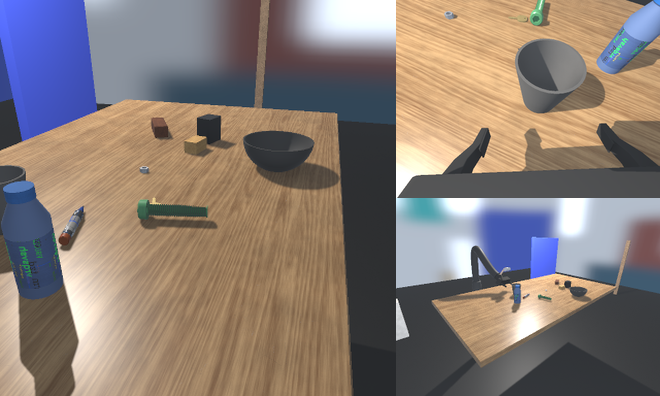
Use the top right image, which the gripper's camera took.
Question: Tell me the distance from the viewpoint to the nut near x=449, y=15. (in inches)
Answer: About 10.9 in.

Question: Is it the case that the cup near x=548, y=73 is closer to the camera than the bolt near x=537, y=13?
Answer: yep

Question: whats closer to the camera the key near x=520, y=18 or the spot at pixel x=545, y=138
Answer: The spot at pixel x=545, y=138, by the look of it.

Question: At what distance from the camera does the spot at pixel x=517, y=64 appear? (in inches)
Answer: 5.0 in, roughly.

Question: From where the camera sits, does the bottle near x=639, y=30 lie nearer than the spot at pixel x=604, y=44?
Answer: yep

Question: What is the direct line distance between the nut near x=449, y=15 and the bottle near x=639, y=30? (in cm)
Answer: The distance is about 36.2 cm.

